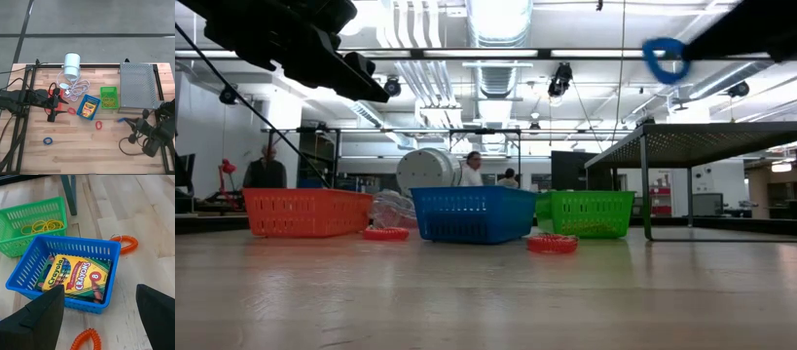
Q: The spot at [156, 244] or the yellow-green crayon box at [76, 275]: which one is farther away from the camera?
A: The spot at [156, 244].
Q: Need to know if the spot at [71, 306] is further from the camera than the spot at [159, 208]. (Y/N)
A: N.
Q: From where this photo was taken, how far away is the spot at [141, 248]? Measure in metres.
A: 0.338 meters.
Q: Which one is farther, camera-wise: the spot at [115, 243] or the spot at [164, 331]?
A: The spot at [115, 243].
